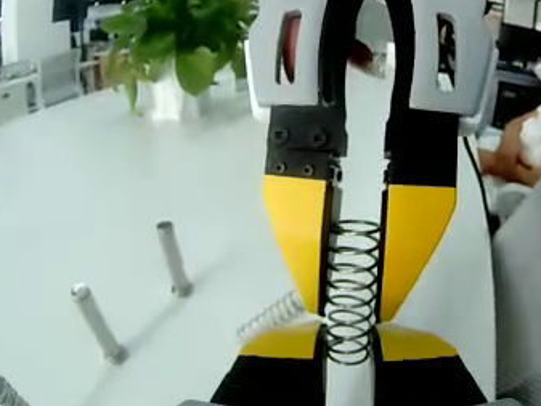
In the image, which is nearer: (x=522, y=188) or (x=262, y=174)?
(x=262, y=174)

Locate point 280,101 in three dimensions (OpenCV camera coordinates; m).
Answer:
(0.003, -0.032, 0.106)

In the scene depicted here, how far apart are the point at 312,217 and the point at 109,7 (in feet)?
20.24

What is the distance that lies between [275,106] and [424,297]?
191 mm

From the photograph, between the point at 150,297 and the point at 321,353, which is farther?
the point at 150,297

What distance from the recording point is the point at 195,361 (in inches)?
7.59

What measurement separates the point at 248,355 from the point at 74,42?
5.17 m

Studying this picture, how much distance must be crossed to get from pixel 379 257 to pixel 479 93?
0.06 m

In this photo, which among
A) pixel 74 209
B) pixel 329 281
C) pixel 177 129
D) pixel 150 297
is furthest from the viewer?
pixel 177 129

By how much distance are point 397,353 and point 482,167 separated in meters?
0.92

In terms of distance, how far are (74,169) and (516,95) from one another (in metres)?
2.70

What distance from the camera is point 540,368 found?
0.480 ft

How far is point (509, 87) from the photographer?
1975 millimetres

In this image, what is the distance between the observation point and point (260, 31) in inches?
4.08

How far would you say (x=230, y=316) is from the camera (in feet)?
0.74

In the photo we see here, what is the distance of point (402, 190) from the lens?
9.6cm

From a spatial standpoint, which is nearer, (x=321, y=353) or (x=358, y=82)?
(x=321, y=353)

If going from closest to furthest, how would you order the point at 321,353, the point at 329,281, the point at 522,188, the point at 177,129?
the point at 321,353 < the point at 329,281 < the point at 177,129 < the point at 522,188

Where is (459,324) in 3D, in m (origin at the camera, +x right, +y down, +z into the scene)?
(0.125, 0.088, 0.197)

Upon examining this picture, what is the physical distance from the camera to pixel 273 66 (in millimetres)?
104

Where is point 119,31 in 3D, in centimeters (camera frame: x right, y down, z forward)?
(-34.0, -34.8, 60.8)

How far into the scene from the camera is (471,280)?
233 mm

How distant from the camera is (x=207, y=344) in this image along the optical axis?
0.20 m
